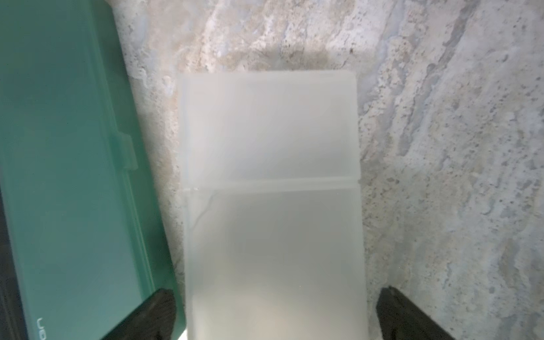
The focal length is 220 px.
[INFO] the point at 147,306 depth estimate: 84 mm.
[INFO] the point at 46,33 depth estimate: 115 mm.
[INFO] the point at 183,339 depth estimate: 121 mm.
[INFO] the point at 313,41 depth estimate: 117 mm.
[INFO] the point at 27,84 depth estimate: 113 mm.
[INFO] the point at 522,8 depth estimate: 105 mm.
